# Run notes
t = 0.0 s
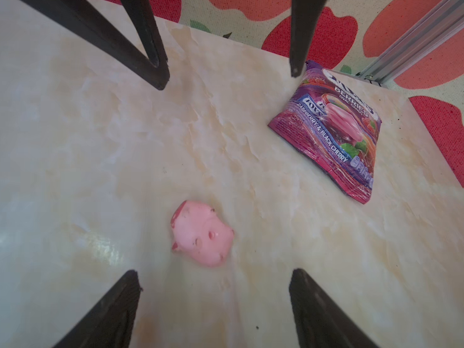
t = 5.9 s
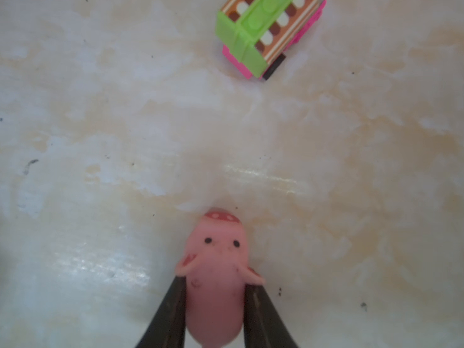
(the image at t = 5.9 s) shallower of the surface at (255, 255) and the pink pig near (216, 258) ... The pink pig near (216, 258)
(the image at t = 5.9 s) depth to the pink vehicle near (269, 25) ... 7.1 cm
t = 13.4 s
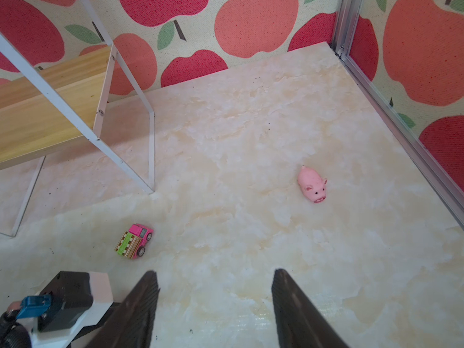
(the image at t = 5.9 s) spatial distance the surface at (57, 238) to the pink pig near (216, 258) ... 7.9 cm
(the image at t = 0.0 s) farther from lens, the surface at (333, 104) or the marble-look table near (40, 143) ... The surface at (333, 104)
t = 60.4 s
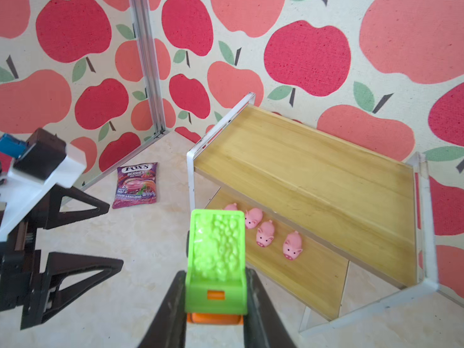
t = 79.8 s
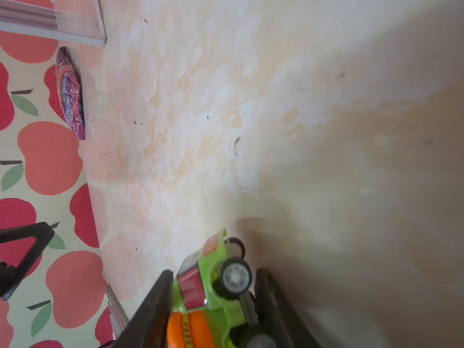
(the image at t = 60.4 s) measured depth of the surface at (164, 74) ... 71.0 cm
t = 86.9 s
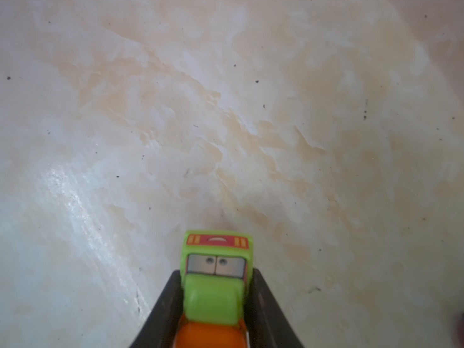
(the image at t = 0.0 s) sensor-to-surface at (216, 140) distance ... 20.0 cm
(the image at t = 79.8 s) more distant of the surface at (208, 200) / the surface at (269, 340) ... The surface at (208, 200)
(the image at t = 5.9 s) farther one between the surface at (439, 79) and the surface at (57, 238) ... The surface at (439, 79)
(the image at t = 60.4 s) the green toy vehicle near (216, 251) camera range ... 9.3 cm
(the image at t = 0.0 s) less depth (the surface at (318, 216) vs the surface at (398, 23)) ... The surface at (318, 216)
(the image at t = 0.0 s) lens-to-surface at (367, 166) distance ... 24.2 cm
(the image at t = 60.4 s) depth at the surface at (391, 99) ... 43.2 cm
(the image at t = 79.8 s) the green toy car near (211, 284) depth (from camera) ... 8.1 cm
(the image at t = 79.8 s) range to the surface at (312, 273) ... 8.1 cm
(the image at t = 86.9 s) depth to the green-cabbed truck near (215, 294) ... 7.1 cm
